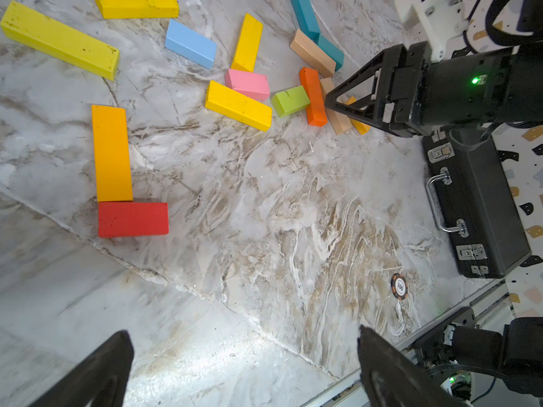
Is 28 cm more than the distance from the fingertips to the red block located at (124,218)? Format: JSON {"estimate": true}
